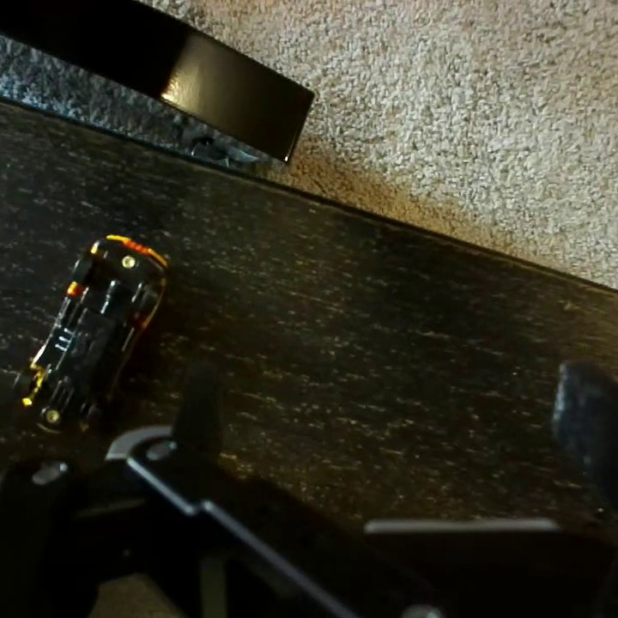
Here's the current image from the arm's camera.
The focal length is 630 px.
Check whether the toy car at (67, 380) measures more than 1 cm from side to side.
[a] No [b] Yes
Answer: [b] Yes
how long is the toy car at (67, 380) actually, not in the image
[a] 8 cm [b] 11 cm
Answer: [a] 8 cm
